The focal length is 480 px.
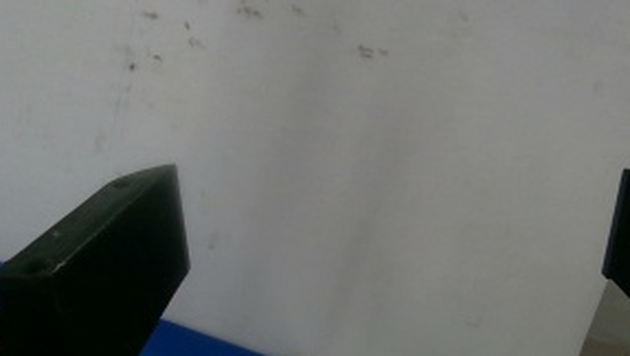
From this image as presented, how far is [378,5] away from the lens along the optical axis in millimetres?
254

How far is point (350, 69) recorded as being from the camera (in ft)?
0.86

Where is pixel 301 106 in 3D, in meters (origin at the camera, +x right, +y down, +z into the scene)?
(-0.007, -0.040, 0.269)

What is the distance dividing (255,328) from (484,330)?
0.441ft

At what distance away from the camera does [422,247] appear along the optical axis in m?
0.27

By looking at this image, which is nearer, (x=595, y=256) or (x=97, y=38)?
(x=595, y=256)

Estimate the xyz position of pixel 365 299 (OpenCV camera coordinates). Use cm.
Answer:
(3.0, 7.1, 27.7)

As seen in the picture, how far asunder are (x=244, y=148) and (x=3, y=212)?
0.543ft

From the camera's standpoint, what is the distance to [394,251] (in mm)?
270

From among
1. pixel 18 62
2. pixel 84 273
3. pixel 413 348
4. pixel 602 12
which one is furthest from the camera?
pixel 18 62

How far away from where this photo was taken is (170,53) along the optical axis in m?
0.28

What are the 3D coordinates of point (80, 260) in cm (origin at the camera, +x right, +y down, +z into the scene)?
(-3.3, 1.2, 7.0)

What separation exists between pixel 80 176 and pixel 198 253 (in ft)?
0.29

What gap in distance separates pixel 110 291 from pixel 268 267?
21.1 cm

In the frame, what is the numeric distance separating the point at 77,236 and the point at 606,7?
26.3 cm

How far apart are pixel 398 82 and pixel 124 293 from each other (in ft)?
0.67

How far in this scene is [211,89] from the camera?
277 millimetres

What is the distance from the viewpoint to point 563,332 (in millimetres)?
259

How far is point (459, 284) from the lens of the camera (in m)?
0.27

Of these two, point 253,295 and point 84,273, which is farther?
point 253,295

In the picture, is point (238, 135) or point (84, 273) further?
point (238, 135)

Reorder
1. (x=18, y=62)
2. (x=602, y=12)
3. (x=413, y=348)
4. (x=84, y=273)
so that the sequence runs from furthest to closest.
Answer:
(x=18, y=62)
(x=413, y=348)
(x=602, y=12)
(x=84, y=273)

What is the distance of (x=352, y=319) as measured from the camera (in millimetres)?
280
